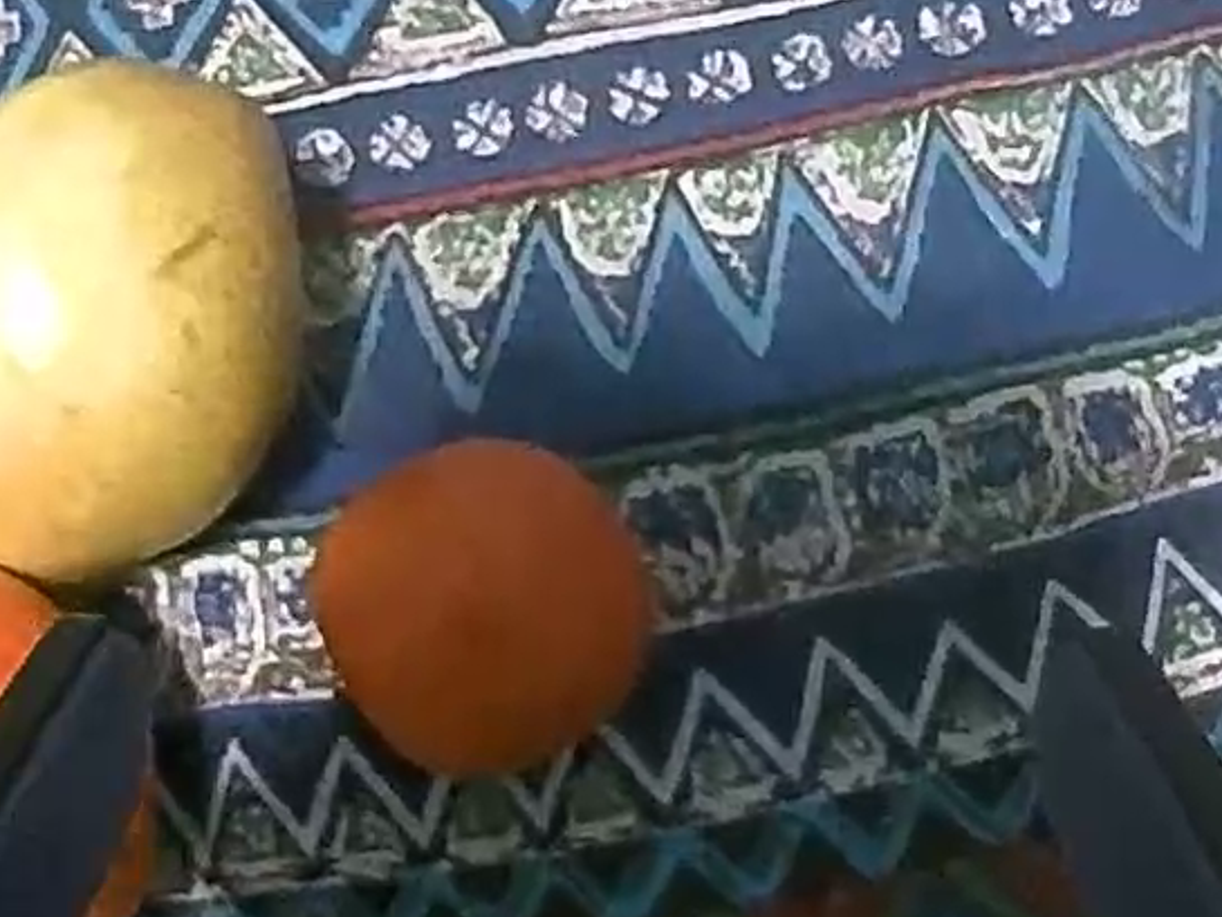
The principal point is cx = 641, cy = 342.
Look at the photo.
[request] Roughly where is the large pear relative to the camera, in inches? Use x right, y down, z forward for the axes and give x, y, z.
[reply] [-2.6, 0.2, 6.7]
